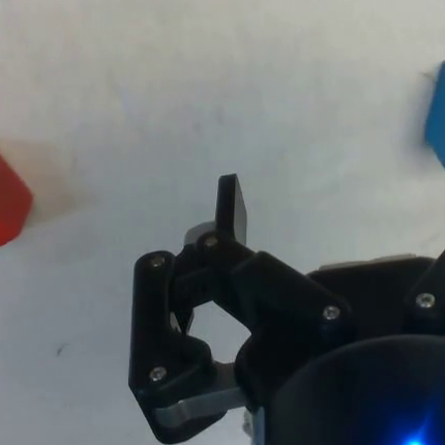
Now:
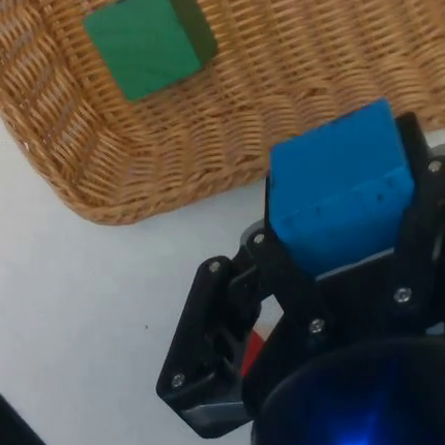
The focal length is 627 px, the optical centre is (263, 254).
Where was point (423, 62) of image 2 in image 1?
out of view
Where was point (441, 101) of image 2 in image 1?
out of view
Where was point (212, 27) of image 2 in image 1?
out of view
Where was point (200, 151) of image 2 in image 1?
out of view
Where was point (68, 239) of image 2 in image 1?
out of view
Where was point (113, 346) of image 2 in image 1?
out of view
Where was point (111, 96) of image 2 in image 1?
out of view
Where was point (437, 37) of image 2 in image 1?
out of view
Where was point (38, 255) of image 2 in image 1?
out of view
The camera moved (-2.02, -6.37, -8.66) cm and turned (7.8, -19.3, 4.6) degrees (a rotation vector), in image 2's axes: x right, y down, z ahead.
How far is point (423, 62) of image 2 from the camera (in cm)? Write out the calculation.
Same point in image 1: out of view, so can't triangulate
Estimated depth: about 36.7 cm
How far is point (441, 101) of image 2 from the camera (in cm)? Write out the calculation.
Same point in image 1: out of view, so can't triangulate
Estimated depth: about 34.4 cm
